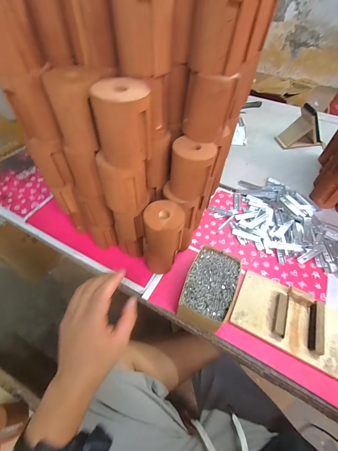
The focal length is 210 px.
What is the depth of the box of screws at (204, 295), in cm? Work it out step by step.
Opposite edges: (222, 251), (198, 328)
Physical size ≈ 19.2 cm
Size in pixels = √((222 − 198)² + (328 − 251)²) = 81 px
Distance = focal length × physical size / size in pixels = 210 × 19.2 / 81 = 49.8 cm
